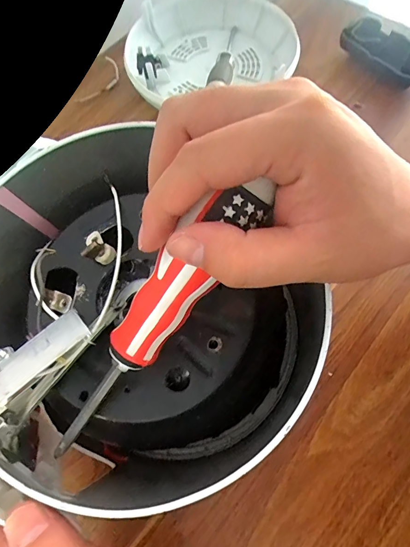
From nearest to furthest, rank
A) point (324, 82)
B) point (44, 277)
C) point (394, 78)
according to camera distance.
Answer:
point (44, 277), point (394, 78), point (324, 82)

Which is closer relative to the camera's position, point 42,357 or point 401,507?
point 42,357

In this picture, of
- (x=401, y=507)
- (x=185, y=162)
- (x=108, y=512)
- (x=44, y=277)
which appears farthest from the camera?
(x=401, y=507)

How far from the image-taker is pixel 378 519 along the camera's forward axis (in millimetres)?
267

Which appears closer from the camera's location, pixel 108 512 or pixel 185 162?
pixel 185 162

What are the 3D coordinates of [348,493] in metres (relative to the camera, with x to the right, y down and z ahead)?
(0.109, 0.167, 0.275)

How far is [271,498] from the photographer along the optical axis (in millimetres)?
277

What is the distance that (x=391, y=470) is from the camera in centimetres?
27.9

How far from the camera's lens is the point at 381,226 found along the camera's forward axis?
14.2 cm

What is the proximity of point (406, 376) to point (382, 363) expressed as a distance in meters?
0.02

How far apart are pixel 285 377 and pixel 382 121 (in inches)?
13.39

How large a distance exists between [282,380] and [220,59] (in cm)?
36.4

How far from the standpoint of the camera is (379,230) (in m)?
0.14

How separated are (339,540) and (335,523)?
10mm

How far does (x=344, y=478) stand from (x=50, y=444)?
8.53 inches

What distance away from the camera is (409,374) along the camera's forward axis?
1.000 ft

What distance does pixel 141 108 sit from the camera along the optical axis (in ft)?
1.48

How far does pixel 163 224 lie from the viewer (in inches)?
5.93

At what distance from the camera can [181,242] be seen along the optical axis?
141 mm

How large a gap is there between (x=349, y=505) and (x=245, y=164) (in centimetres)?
27.1

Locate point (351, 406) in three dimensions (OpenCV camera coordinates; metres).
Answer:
(0.121, 0.109, 0.299)

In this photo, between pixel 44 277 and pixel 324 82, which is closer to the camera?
pixel 44 277

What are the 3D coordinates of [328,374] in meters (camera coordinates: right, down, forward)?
(0.105, 0.085, 0.307)
